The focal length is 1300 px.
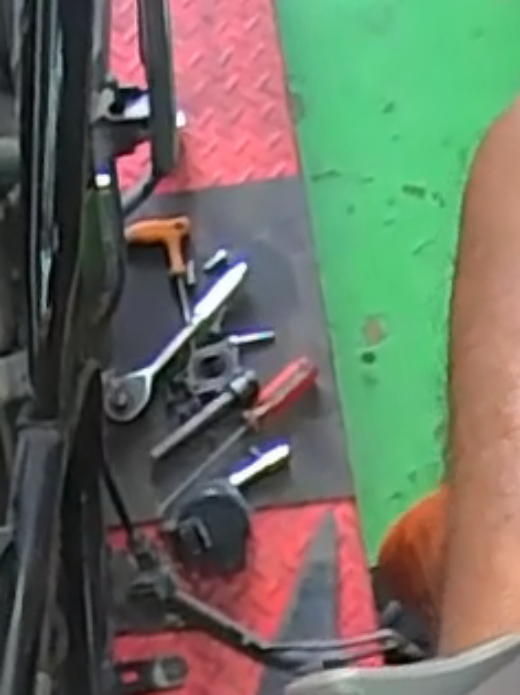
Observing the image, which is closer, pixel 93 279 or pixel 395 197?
pixel 93 279

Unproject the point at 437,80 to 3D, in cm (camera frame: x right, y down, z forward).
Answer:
(20.5, -30.9, 151.9)

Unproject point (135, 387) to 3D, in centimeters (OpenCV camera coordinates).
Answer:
(-11.9, 3.8, 122.7)

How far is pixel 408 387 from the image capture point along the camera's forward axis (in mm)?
1413

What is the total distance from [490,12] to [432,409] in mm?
486

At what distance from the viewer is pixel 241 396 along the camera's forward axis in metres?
1.245

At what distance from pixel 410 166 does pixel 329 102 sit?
0.385ft

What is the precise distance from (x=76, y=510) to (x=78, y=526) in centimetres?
1.2

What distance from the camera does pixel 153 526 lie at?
3.958 ft

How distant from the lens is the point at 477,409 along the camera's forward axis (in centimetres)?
31.7

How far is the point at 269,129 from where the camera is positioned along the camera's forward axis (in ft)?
4.340

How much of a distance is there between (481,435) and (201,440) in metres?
0.933

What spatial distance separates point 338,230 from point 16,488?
756mm

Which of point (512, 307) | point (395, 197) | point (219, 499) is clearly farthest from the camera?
point (395, 197)

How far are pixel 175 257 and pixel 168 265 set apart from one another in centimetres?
1.2

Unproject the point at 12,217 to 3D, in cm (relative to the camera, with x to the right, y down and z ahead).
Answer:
(-16.7, -8.8, 86.5)

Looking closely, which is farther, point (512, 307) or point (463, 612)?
point (512, 307)

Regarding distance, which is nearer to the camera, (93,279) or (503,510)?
(503,510)

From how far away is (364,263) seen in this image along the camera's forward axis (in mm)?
1432

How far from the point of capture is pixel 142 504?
1.205m

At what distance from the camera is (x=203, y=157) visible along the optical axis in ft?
4.294

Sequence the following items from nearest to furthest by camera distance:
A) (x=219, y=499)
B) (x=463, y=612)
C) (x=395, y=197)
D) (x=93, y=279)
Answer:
(x=463, y=612), (x=93, y=279), (x=219, y=499), (x=395, y=197)

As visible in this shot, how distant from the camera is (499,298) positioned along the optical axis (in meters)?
0.342
